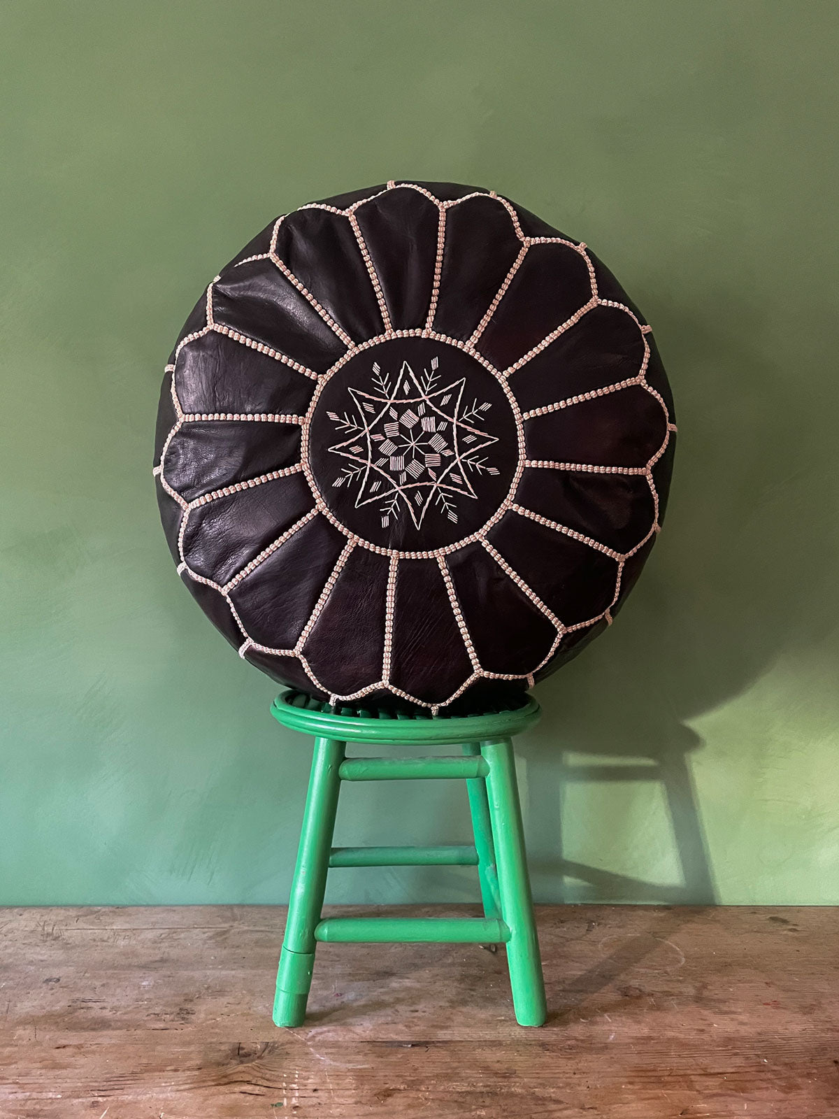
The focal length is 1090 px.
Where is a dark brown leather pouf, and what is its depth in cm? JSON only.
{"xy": [414, 447], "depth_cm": 106.1}
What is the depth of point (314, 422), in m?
1.064
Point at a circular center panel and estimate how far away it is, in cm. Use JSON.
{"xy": [411, 445], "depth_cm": 106.1}
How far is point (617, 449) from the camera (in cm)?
107.9
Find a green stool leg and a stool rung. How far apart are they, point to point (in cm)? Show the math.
Green stool leg: pixel (307, 884), depth ≈ 116.2 cm
Stool rung: pixel (413, 930), depth ≈ 115.6 cm
Gap across the image ≈ 12.1 cm
Depth gap = 116.2 - 115.6 = 0.6 cm
Distance = √(gap across the image² + depth gap²) = √(12.1² + 0.6²) = 12.1 cm
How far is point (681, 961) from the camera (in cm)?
131.3
